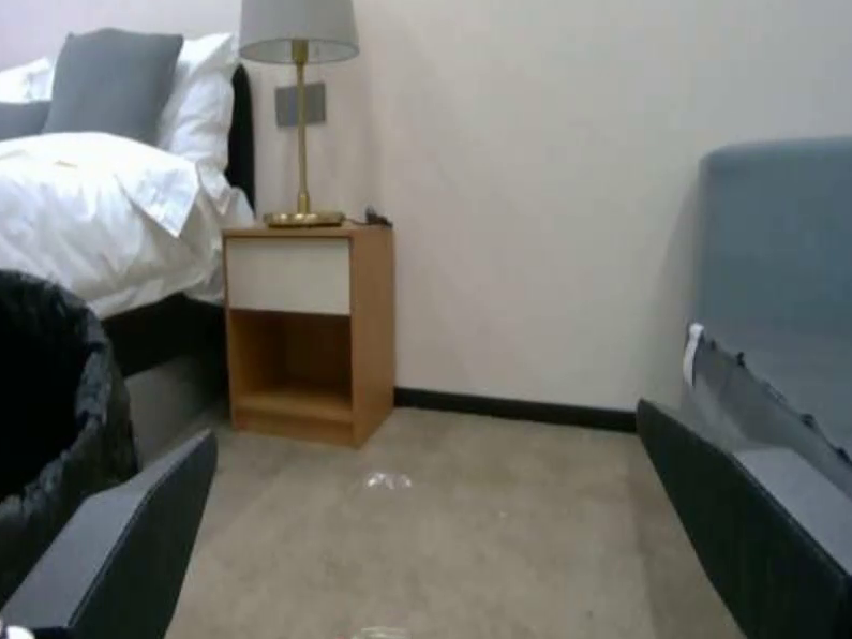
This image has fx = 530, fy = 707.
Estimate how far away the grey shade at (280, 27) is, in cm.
133.0
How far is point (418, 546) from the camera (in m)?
1.028
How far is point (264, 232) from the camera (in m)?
1.377
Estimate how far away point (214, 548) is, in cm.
102.4
